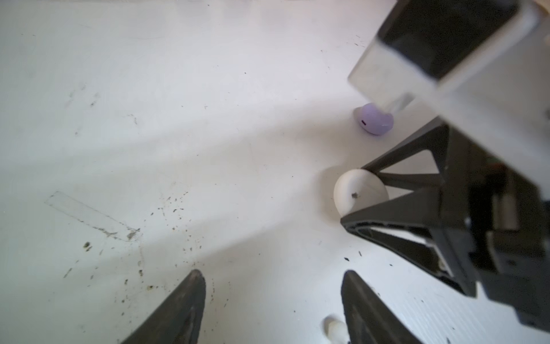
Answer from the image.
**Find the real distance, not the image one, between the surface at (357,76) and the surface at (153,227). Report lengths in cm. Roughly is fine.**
approx. 19 centimetres

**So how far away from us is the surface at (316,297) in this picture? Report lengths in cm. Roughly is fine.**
approx. 17 centimetres

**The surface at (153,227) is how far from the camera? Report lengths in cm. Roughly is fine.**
approx. 17 centimetres

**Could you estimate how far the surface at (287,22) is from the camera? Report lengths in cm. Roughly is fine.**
approx. 41 centimetres

